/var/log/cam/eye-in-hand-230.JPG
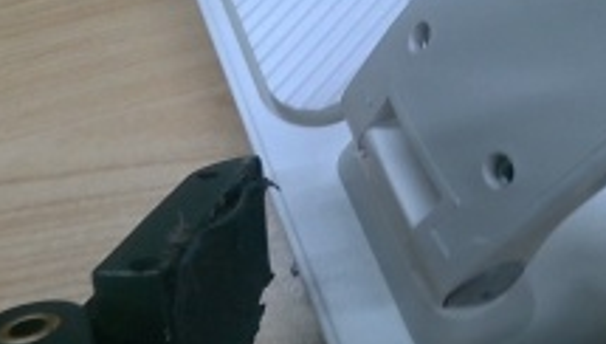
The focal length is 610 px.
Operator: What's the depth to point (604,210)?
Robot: Around 11.2 cm
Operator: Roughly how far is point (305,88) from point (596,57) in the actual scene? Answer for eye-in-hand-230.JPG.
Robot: Around 7.4 cm
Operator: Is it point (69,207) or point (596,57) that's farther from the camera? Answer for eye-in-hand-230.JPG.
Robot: Point (69,207)
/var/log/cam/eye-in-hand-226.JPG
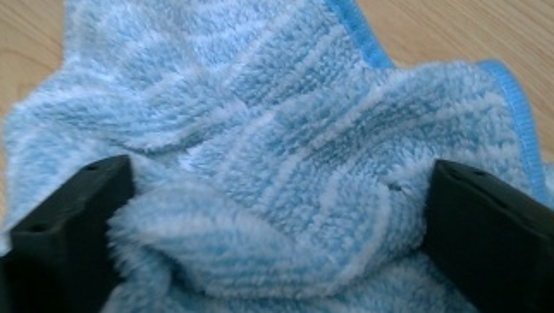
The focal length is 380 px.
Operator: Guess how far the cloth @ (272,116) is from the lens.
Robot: Around 10.3 cm
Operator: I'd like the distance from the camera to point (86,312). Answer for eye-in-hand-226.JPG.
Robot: Around 6.3 cm
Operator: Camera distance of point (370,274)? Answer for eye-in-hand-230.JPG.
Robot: Around 11.4 cm
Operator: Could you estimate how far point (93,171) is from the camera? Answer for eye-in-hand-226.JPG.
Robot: Around 8.0 cm
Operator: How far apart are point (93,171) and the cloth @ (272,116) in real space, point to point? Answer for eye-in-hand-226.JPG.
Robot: Around 4.7 cm
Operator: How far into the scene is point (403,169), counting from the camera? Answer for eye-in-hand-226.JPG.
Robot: Around 9.7 cm
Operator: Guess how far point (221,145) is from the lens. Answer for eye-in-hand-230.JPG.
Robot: Around 15.4 cm
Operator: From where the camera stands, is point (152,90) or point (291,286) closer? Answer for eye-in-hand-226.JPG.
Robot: Point (291,286)
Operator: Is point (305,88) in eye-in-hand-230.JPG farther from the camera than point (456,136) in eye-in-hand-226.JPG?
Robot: Yep
